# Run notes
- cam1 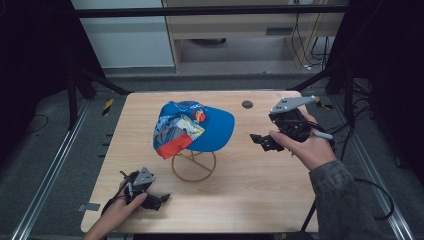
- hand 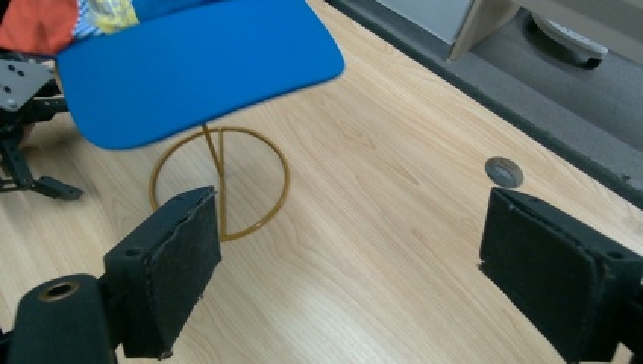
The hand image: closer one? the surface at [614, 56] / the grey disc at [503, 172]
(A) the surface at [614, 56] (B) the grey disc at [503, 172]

(B)

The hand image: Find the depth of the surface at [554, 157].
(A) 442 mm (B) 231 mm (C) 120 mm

(A)

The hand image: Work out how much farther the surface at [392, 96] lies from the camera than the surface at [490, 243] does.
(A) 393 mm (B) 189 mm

(A)

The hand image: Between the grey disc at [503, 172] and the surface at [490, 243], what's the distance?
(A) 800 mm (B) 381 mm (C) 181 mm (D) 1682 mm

(B)

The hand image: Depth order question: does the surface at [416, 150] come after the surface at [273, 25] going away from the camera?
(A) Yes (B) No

(A)

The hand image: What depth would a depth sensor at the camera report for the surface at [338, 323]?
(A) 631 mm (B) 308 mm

(B)

